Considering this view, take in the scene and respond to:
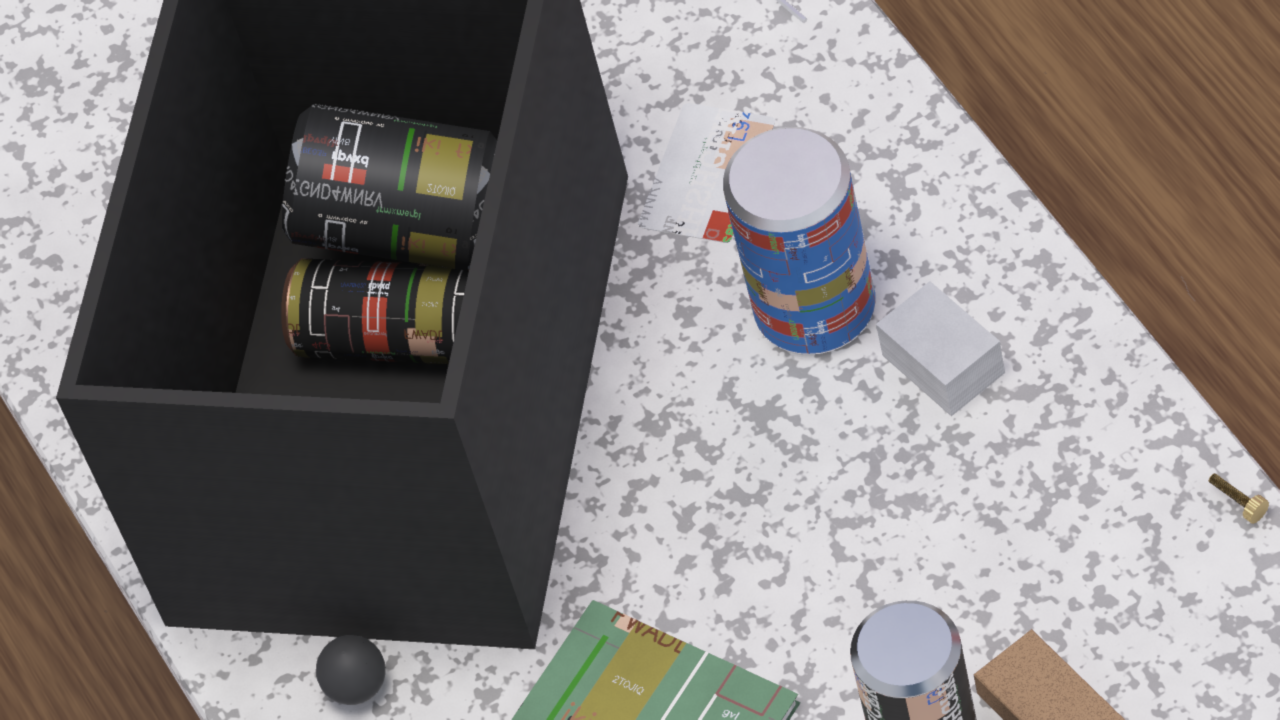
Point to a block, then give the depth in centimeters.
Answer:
[940, 348], 239.9 centimeters

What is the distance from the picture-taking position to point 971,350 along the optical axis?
94.31 inches

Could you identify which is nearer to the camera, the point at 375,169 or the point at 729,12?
the point at 375,169

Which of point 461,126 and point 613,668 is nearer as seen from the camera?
point 613,668

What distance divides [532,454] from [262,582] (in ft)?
0.504

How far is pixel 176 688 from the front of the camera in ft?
10.545

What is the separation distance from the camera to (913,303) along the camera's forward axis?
7.932 ft

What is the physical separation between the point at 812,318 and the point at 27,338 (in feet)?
1.458

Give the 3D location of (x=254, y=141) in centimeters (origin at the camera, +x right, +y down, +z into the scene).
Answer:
(-20.9, -11.9, 250.0)

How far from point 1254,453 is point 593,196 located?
870mm

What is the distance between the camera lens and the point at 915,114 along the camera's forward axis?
252.4 cm

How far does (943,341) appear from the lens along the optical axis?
2401 millimetres

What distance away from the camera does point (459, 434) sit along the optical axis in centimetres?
220.3

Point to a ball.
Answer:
[350, 670]

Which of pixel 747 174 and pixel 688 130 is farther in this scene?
pixel 688 130

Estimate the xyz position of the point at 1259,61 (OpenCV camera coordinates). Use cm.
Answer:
(45.3, -21.8, 336.6)

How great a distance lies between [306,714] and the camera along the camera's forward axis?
237.2 cm

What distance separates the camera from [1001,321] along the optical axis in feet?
8.002

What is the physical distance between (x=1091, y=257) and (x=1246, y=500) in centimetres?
96.2
